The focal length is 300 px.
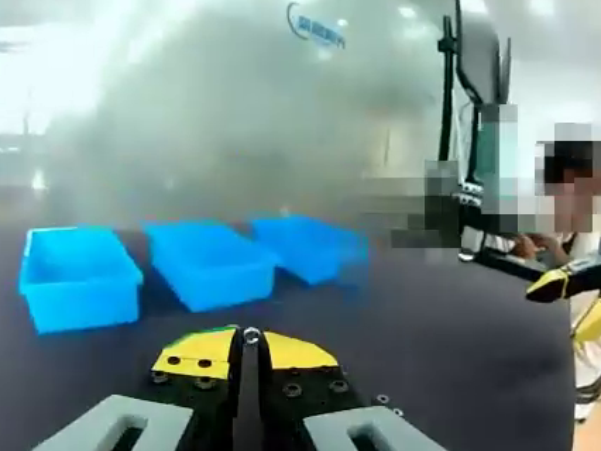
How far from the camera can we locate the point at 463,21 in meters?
0.516

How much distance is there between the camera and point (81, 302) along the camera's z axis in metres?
0.208

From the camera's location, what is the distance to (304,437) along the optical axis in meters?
0.054

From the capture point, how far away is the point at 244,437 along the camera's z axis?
0.525 ft

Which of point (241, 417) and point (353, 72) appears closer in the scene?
point (241, 417)

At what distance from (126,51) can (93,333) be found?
0.476 m

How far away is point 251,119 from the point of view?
64.2 centimetres

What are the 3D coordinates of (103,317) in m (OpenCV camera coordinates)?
(-0.180, 0.092, 0.228)

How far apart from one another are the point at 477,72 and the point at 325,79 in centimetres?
44.5

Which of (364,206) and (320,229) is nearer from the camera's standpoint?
(320,229)

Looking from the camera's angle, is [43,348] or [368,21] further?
[368,21]

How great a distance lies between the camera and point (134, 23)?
39.5 centimetres

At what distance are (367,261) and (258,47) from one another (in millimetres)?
521

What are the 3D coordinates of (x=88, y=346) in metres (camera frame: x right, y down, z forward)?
(-0.179, 0.111, 0.198)

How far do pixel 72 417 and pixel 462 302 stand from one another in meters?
0.483

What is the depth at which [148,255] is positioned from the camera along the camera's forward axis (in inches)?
16.25

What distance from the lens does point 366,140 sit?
38.24 inches

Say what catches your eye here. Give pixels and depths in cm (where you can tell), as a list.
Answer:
- dark desk (430,341): 30.0 cm
- frosted glass wall (191,59)
